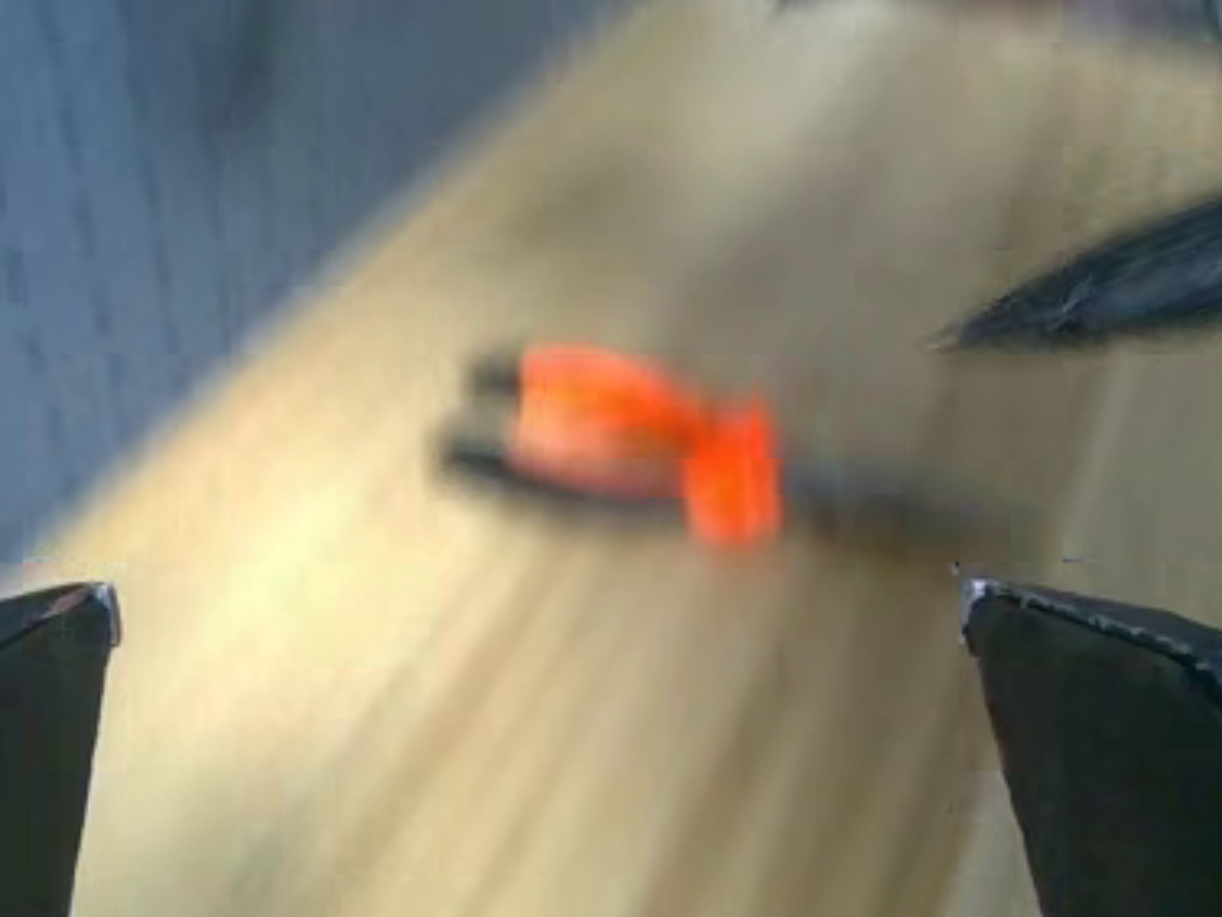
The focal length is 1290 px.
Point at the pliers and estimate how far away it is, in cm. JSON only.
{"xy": [573, 427], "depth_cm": 36.2}
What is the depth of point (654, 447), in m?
0.36
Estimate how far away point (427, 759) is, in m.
0.29
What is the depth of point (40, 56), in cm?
27.0
